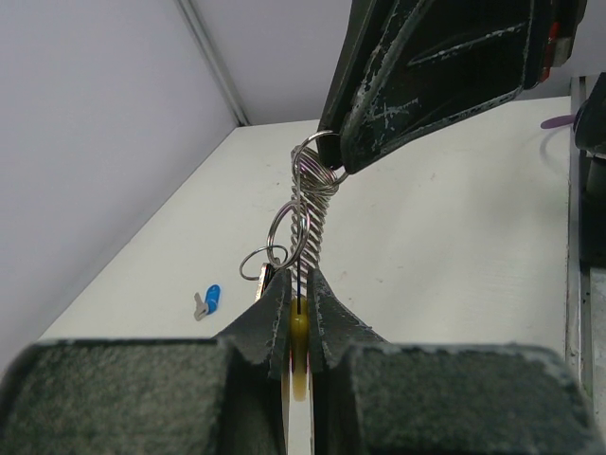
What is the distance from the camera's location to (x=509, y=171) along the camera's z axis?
0.502 metres

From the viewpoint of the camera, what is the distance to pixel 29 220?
1.952 ft

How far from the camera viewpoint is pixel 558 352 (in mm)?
324

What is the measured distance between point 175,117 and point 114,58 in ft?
0.532

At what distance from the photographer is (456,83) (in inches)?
5.16

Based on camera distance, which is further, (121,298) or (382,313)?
(121,298)

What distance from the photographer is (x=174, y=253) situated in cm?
63.6

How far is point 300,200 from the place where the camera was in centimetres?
13.8

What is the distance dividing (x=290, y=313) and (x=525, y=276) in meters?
0.372

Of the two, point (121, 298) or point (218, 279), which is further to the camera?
point (121, 298)

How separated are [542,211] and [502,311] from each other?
15.0 cm

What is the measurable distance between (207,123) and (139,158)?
20.9 cm

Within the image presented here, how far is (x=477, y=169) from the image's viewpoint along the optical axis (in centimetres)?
52.6

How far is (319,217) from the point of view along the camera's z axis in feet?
0.457

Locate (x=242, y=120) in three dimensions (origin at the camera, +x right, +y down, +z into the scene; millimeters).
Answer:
(-160, -291, 979)

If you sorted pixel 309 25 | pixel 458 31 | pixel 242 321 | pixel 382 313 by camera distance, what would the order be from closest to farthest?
1. pixel 242 321
2. pixel 458 31
3. pixel 382 313
4. pixel 309 25

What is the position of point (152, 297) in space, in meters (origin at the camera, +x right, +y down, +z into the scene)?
(-0.233, 0.102, 0.572)
